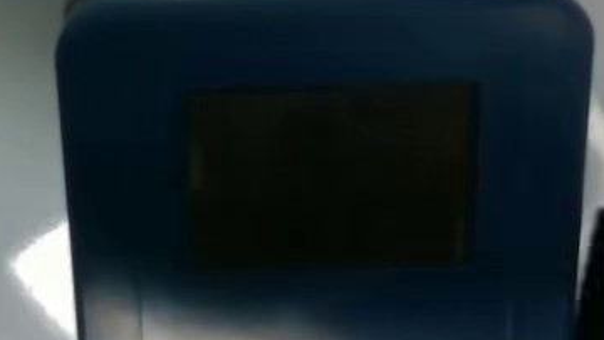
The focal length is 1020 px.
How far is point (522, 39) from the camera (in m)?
0.103
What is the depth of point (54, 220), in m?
0.137
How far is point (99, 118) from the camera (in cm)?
10.5
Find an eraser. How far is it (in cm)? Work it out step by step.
Location: (326, 193)
Opposite edges: (67, 198), (581, 198)
Size in pixels = 581 − 67 = 514 px
Real size ≈ 5.4 cm
Distance from the camera = focal length × real size / size in pixels = 1020 × 5.4 / 514 = 10.7 cm
